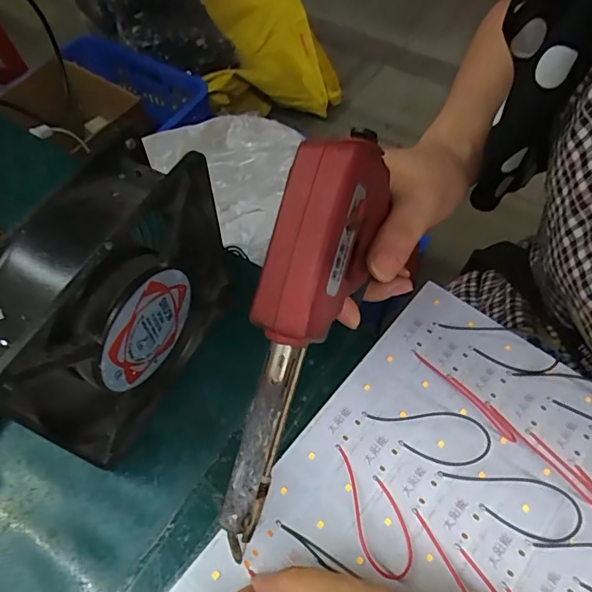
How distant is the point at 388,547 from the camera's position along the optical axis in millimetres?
221

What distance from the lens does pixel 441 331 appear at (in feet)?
0.918

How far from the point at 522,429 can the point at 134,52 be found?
1190 millimetres

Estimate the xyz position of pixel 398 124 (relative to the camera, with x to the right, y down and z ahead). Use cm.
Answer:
(33.0, -55.6, 157.0)

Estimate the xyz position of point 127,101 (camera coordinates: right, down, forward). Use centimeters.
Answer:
(-36.0, -41.4, 98.9)

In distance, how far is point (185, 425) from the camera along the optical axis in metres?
0.248

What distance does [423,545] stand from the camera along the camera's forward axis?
22.3cm

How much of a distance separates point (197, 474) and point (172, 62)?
1.170 m

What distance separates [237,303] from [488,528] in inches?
7.09

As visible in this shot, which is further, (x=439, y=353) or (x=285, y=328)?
(x=439, y=353)

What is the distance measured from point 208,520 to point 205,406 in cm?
5.7

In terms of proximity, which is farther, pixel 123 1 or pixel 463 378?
pixel 123 1

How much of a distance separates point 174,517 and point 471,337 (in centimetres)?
18.8

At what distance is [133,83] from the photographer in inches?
45.16

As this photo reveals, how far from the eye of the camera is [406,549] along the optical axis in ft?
0.723

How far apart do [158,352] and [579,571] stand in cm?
21.8

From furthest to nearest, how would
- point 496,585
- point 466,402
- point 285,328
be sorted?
point 466,402
point 496,585
point 285,328

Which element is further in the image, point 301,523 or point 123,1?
point 123,1

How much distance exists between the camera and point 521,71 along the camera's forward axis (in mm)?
286

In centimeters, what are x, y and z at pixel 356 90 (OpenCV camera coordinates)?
(20.0, -69.5, 162.6)

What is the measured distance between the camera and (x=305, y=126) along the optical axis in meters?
1.435

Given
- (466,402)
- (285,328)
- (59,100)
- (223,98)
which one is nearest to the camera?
(285,328)

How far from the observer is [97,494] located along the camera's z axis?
22.7 cm
